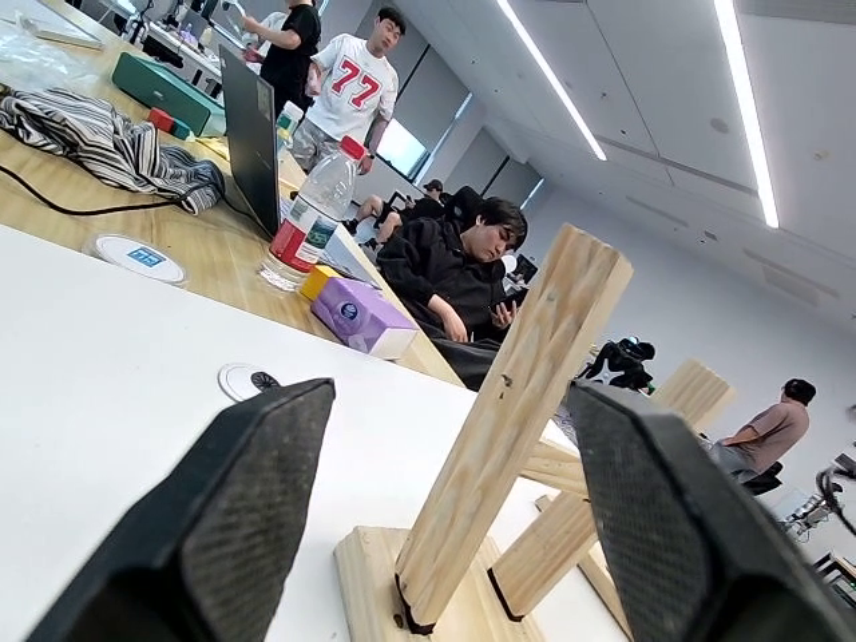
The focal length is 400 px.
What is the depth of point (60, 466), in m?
0.204
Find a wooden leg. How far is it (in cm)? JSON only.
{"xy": [571, 300], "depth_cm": 16.9}
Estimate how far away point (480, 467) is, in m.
0.197
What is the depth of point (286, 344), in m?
0.441
